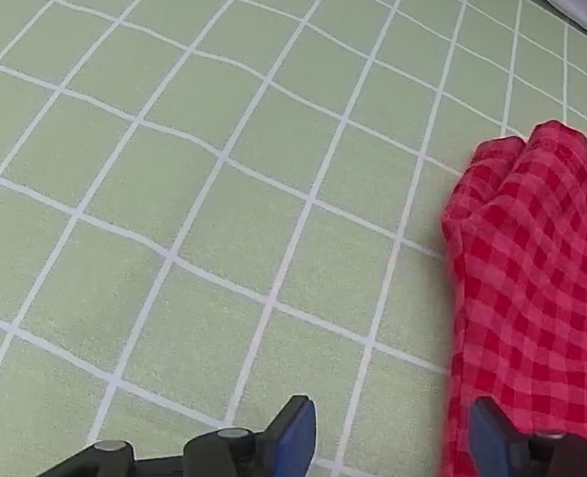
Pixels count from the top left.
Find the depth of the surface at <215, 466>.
8.6 centimeters.
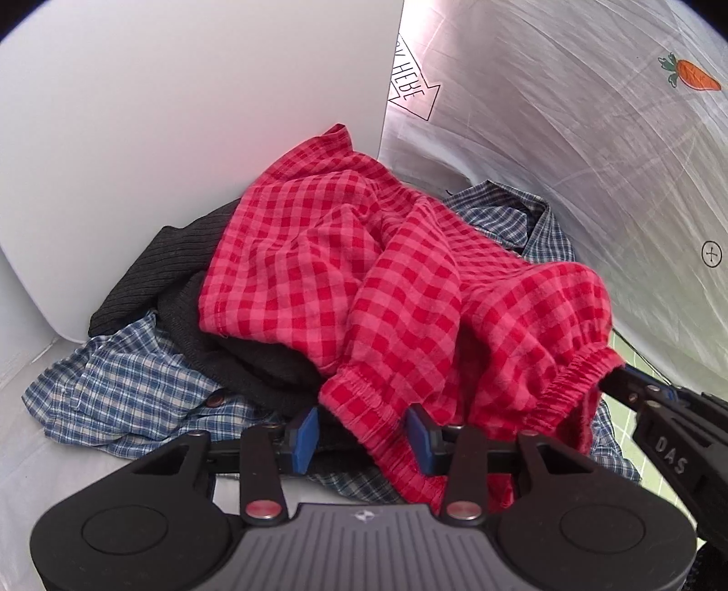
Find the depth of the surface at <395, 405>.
15.5 centimeters.
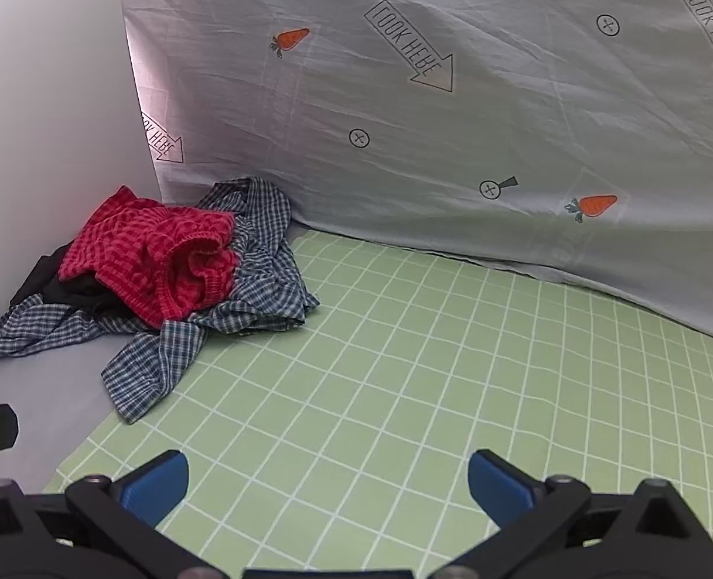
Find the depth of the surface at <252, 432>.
35.8 centimeters.
